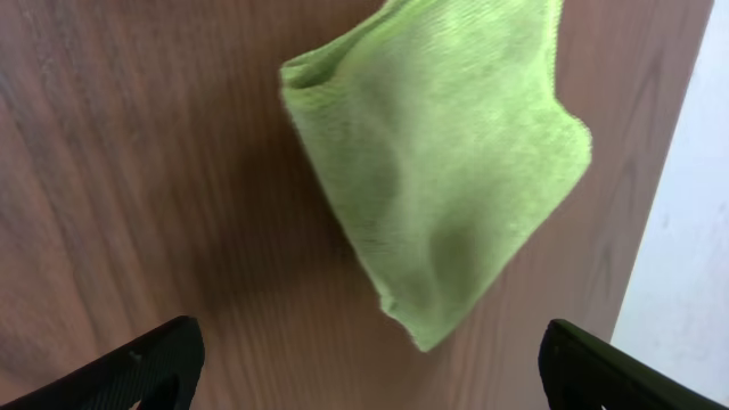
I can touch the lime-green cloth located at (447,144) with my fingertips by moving 3.8 centimetres right, 2.2 centimetres up and 9.6 centimetres forward.
